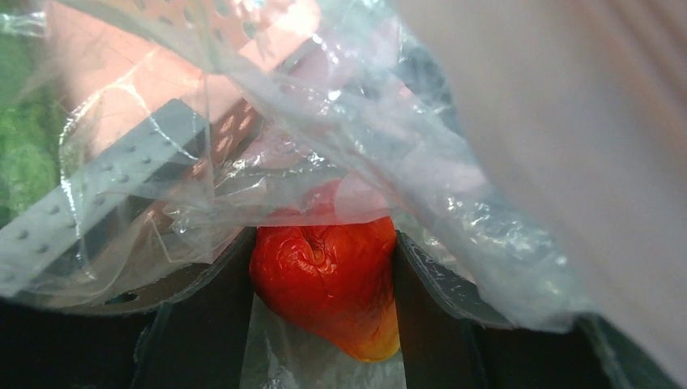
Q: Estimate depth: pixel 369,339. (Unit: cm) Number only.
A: 13.1
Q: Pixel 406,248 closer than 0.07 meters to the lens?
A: No.
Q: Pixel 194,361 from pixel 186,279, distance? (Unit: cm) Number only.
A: 2.0
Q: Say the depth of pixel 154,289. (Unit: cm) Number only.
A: 8.1
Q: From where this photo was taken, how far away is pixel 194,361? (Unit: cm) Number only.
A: 7.8
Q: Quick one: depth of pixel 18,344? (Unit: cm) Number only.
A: 3.9
